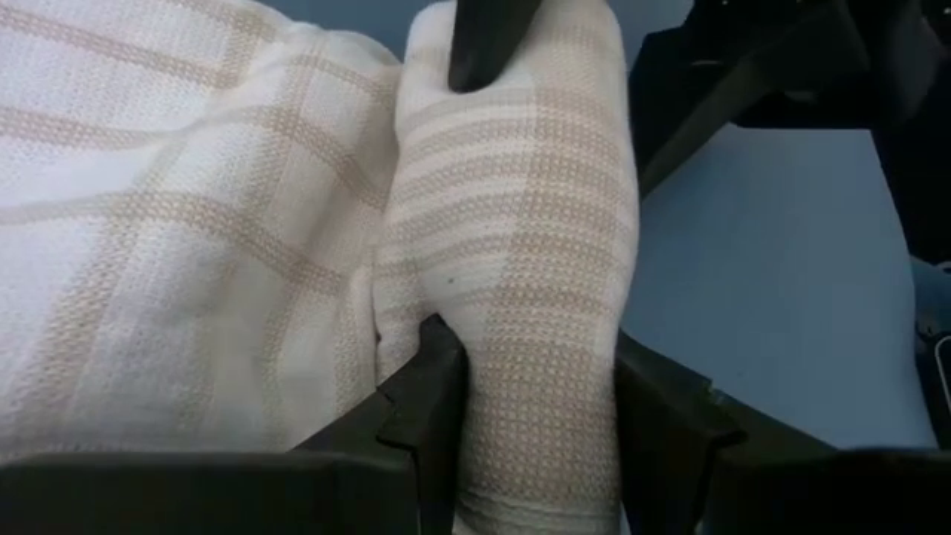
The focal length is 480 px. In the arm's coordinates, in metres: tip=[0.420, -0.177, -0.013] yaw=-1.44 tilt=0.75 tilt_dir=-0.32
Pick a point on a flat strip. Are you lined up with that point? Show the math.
Flat strip: at (177, 223)
Where the gripper would land if it went straight down: (524, 356)
Offset right in the image ≈ -0.073 m
Offset up in the image ≈ 0.022 m
Image right, in the arm's axes = (cos(yaw), sin(yaw)) = (cos(-1.44), sin(-1.44)) = (0.130, -0.991)
Image up, in the arm's axes = (-sin(yaw), cos(yaw)) = (0.991, 0.130)
Move = offset right × image right + offset up × image up = -0.073 × (0.130, -0.991) + 0.022 × (0.991, 0.130) = (0.012, 0.075) m
Goal = tip + move = (0.420, -0.177) + (0.012, 0.075) = (0.432, -0.102) m
Distance to move = √(0.012² + 0.075²) = 0.076 m
Lined up (within 0.02 m)? 0.076 ≥ 0.02, so no
